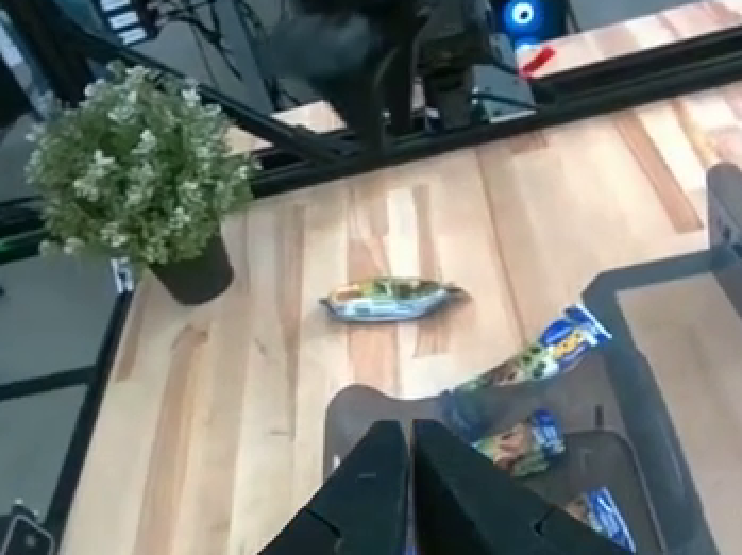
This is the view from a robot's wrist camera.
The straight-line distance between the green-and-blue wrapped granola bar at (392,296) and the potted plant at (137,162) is 9.1 inches.
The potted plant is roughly 7.0 inches across.
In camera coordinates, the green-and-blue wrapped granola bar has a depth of 23.1 inches.
